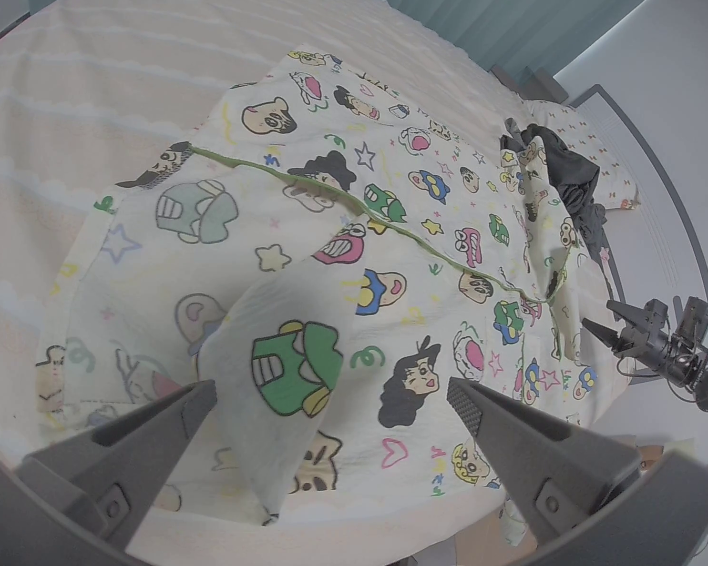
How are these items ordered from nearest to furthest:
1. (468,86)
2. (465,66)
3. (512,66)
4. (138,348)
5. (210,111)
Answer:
(138,348), (210,111), (468,86), (465,66), (512,66)

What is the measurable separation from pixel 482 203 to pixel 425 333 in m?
0.216

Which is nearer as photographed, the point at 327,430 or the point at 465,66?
the point at 327,430

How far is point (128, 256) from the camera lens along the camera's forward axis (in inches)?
4.00

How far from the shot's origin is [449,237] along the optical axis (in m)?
0.236

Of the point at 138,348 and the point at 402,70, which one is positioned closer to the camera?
the point at 138,348

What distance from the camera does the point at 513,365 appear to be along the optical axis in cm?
22.5

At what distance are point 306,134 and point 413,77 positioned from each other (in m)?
0.332

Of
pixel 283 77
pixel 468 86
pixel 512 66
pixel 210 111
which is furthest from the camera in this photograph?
pixel 512 66

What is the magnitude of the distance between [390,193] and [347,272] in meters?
0.108

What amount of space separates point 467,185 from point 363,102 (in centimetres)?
16.8

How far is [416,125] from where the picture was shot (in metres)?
0.291

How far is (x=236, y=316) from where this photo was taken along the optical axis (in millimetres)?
113

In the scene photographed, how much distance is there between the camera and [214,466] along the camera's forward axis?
0.317 ft

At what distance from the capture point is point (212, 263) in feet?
0.412

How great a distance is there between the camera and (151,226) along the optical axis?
111 mm

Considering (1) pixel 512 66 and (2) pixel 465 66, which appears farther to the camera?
(1) pixel 512 66

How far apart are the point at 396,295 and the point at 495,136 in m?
0.475

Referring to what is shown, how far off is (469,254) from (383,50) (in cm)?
42.6

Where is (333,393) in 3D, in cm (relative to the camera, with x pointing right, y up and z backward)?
(-1.1, -6.3, -13.4)

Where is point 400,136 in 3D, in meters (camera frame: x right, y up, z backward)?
(0.056, 0.163, -0.250)

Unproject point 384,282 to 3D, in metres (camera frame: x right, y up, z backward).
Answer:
(0.022, 0.000, -0.176)

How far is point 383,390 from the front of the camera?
15.0 cm
